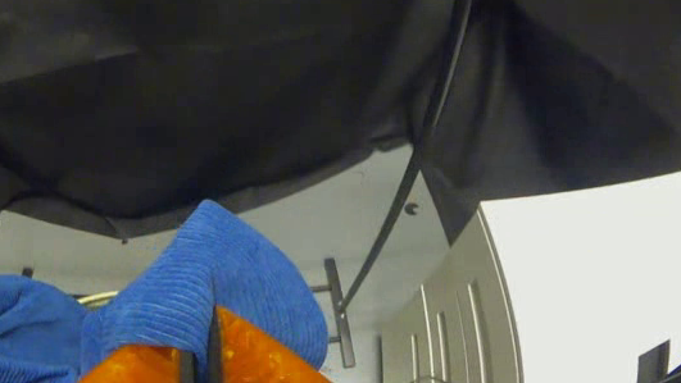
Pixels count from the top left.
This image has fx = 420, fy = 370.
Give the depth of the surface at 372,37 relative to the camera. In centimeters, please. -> Approx. 105.3 centimeters
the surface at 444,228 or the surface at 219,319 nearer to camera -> The surface at 219,319
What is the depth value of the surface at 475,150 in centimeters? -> Approx. 114.7 centimeters
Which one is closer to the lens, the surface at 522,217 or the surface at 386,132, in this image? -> The surface at 522,217
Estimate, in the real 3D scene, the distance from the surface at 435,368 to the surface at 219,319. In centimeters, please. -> Approx. 53.7 centimeters
